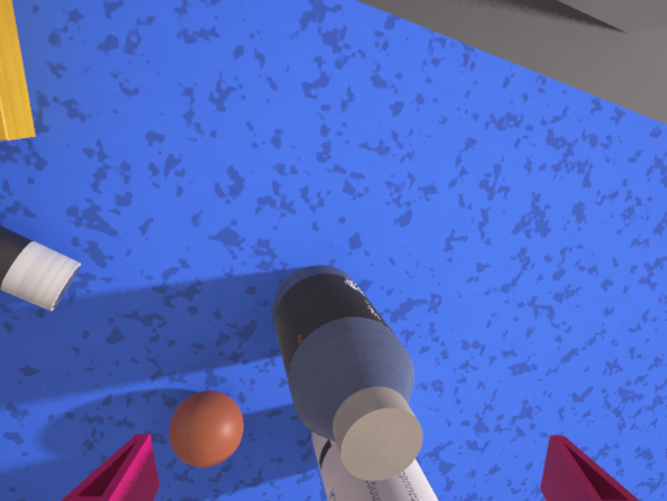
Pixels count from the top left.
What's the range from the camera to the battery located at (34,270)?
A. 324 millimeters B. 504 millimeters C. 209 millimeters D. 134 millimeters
C
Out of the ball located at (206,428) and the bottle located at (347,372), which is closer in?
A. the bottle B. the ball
A
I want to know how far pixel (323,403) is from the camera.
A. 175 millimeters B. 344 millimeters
A
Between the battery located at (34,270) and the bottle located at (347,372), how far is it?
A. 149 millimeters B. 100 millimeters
A
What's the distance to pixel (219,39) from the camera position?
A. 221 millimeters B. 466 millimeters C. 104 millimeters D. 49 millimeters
A
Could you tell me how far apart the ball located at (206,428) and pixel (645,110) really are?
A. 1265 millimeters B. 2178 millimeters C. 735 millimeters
A
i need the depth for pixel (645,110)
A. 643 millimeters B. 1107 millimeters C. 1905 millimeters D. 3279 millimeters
B
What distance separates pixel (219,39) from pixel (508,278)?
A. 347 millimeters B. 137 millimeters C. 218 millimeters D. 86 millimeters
C
